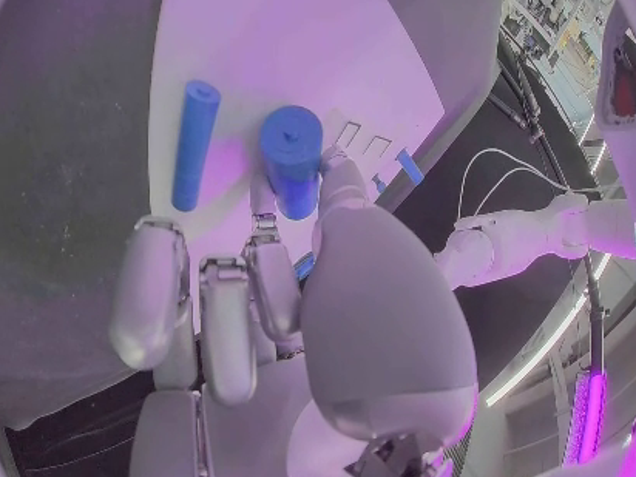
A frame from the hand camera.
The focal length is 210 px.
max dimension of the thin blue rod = 5 centimetres
